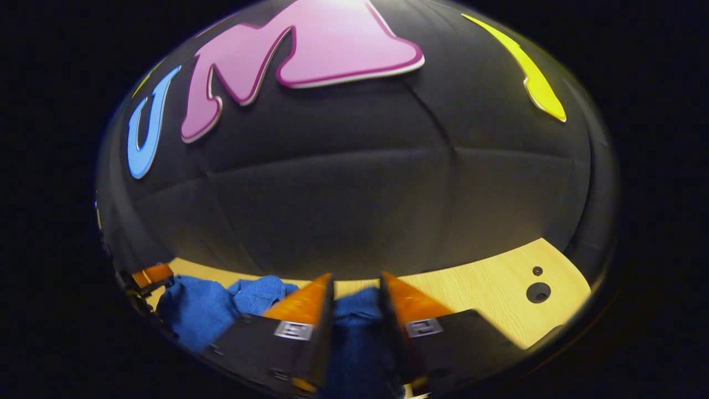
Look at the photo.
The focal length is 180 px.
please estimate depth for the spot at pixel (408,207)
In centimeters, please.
Somewhere near 19.9 cm.

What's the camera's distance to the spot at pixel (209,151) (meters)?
0.170 m from the camera.

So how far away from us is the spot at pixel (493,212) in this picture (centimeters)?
19.7 cm or so.

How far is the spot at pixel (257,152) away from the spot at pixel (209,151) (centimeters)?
Around 9.0 cm.

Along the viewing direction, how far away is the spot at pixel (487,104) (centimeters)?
12.7 cm, roughly.

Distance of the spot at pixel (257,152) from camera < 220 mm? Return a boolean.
True

